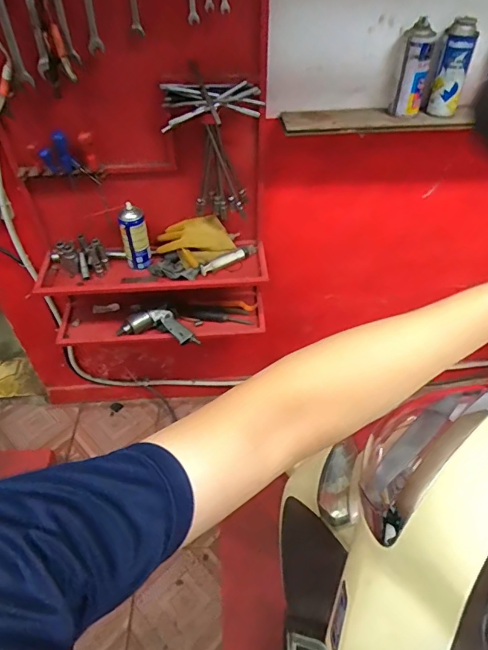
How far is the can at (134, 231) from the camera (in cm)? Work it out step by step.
Opposite edges: (126, 201), (142, 270)
True size across the line of sight ≈ 19.2 cm
Size in the image = sqrt((142 - 126)^2 + (270 - 201)^2) = 71 px
Focal length ≈ 460 px
Distance = focal length * true size / size in the image = 460 * 19.2 / 71 = 124.4 cm
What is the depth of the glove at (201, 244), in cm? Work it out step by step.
Opposite edges: (156, 253), (220, 222)
True size across the line of sight ≈ 18.7 cm
Size in the image = sqrt((220 - 156)^2 + (253 - 222)^2) = 71 px
Distance = focal length * true size / size in the image = 460 * 18.7 / 71 = 121.2 cm
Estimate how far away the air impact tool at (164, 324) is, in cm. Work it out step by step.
Opposite edges: (118, 329), (199, 341)
True size across the line of sight ≈ 23.6 cm
Size in the image = sqrt((199 - 118)^2 + (341 - 329)^2) = 82 px
Distance = focal length * true size / size in the image = 460 * 23.6 / 82 = 132.4 cm
